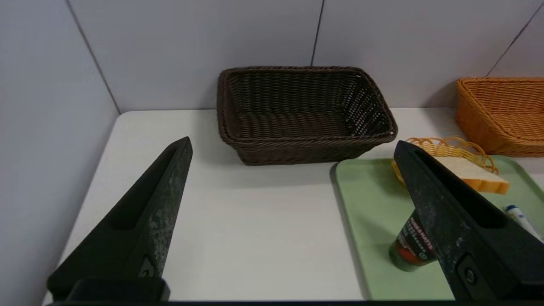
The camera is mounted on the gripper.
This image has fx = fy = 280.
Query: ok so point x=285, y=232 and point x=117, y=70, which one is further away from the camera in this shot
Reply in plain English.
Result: That's point x=117, y=70.
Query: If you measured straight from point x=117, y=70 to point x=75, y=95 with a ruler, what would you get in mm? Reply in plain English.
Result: About 97 millimeters, straight-line.
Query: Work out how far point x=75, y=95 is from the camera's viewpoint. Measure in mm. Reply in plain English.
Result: It's about 441 millimeters away.
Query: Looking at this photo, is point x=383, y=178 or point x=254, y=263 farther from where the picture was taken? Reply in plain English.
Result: My answer is point x=383, y=178.
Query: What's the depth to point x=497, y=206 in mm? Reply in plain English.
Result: Roughly 478 millimeters.
